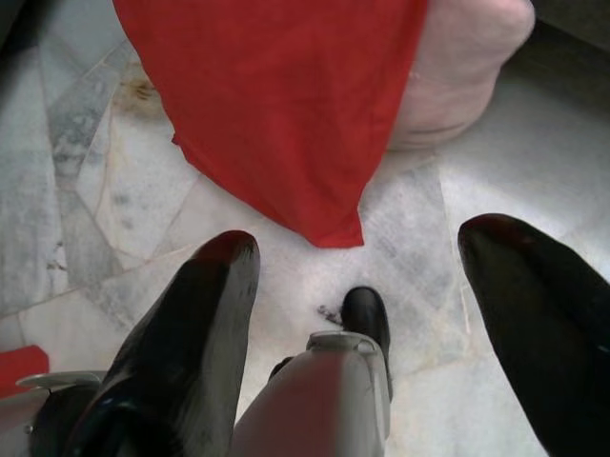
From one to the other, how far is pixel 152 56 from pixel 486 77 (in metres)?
0.352

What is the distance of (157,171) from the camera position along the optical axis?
729 mm

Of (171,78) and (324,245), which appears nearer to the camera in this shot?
(171,78)

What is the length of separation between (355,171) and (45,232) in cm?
67.3

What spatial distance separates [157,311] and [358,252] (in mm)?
591

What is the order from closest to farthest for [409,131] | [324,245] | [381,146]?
[381,146]
[409,131]
[324,245]

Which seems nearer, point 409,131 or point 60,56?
point 409,131

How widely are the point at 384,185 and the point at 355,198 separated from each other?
16.2 centimetres

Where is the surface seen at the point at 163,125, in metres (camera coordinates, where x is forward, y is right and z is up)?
(0.733, -0.259, 0.185)

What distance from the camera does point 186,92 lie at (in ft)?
1.404

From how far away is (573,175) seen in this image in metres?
0.589

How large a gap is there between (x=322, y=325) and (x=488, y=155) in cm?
38.6

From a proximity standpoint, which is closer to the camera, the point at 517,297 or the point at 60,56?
the point at 517,297

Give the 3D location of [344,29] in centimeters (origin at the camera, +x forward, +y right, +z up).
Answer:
(26.7, 3.1, 13.4)

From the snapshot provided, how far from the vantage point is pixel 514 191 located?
23.75 inches

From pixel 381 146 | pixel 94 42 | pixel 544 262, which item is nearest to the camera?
pixel 544 262

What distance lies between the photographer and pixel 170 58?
39.9 centimetres

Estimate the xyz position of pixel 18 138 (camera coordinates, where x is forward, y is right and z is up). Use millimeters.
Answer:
(806, -584, 175)

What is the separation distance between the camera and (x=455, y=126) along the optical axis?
1.607ft

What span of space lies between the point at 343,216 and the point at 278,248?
169 mm

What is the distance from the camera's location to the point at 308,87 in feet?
1.048

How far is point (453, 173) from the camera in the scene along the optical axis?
2.037ft

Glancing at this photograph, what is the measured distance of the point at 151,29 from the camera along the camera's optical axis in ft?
1.266
